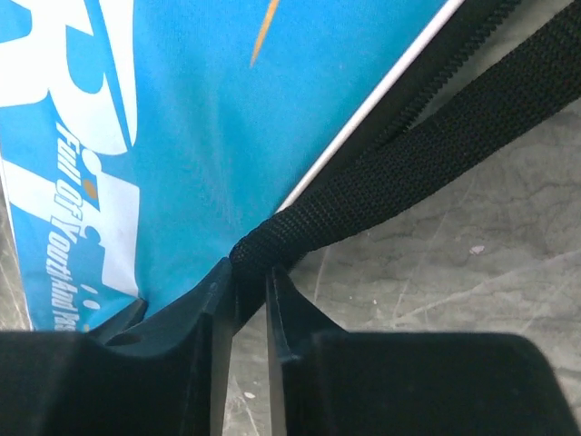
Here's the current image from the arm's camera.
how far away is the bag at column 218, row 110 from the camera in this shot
About 15.1 cm from the camera.

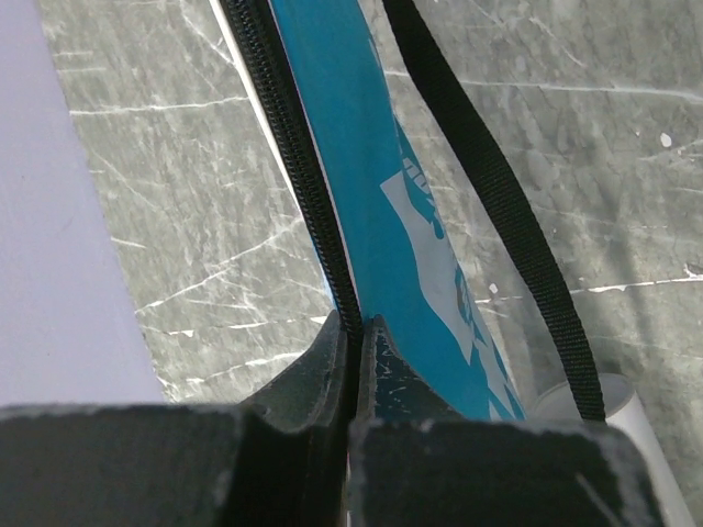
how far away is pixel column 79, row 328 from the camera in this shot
About 54.5 cm from the camera.

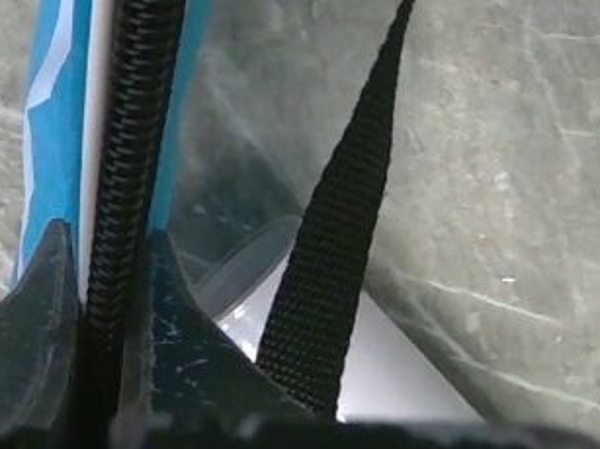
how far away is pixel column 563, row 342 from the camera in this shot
About 33.8 cm from the camera.

